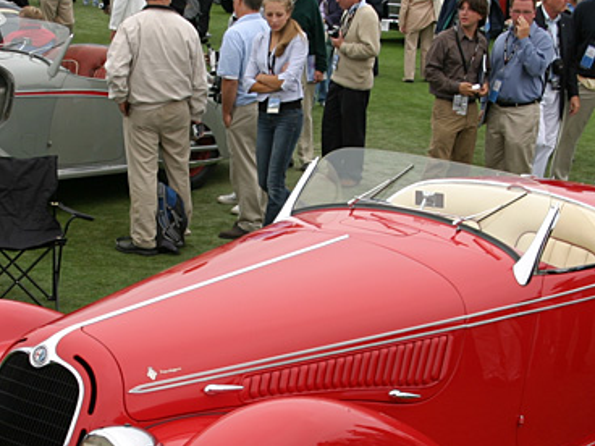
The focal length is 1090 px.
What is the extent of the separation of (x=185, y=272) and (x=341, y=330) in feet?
2.35

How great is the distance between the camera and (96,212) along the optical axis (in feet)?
30.7

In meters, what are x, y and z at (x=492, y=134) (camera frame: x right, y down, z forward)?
(1.56, -0.70, 9.03)

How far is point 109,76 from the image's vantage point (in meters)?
7.97

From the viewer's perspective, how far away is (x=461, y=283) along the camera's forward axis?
4.35 m

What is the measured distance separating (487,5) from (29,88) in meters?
3.63

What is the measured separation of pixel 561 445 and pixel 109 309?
2.19 m

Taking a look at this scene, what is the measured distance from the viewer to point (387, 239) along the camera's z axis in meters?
4.59

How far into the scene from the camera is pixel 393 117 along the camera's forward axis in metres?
13.7

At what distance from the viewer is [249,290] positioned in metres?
3.98

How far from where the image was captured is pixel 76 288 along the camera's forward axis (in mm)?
7381

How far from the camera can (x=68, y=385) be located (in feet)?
11.3

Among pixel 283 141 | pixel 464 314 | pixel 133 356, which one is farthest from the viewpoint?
pixel 283 141

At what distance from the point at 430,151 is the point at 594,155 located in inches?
162

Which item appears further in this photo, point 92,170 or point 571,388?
point 92,170

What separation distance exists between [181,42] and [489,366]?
14.3ft

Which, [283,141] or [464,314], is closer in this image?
[464,314]

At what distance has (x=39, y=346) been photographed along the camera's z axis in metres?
3.55

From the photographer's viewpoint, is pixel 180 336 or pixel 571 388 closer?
pixel 180 336

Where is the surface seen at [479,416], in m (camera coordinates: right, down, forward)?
(0.72, 0.77, 4.33)

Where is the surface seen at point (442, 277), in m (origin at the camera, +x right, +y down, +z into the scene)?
(0.56, 0.22, 4.33)

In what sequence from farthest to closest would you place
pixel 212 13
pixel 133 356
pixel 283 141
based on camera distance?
1. pixel 212 13
2. pixel 283 141
3. pixel 133 356

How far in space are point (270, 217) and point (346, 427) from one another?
17.4 ft
